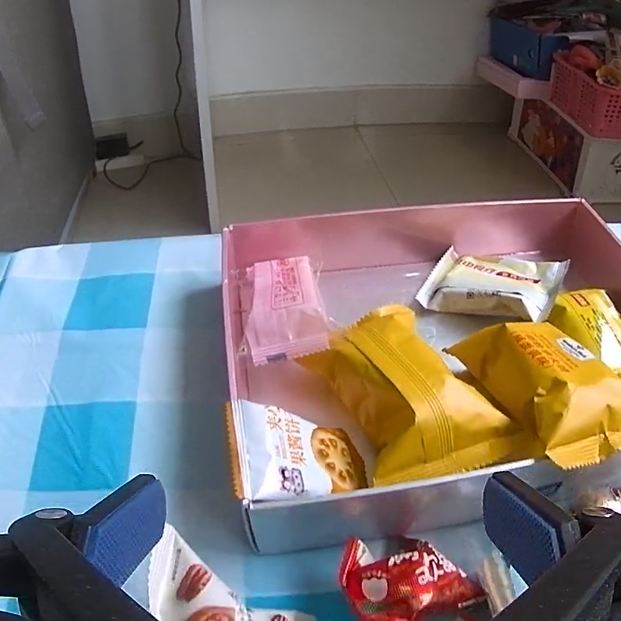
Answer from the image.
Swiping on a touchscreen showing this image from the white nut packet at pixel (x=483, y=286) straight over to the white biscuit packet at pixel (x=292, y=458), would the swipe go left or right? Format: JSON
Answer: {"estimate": "left"}
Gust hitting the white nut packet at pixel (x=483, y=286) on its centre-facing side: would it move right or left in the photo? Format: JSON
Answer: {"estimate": "right"}
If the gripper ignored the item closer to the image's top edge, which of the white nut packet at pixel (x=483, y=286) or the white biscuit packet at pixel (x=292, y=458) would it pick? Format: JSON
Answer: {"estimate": "the white biscuit packet"}
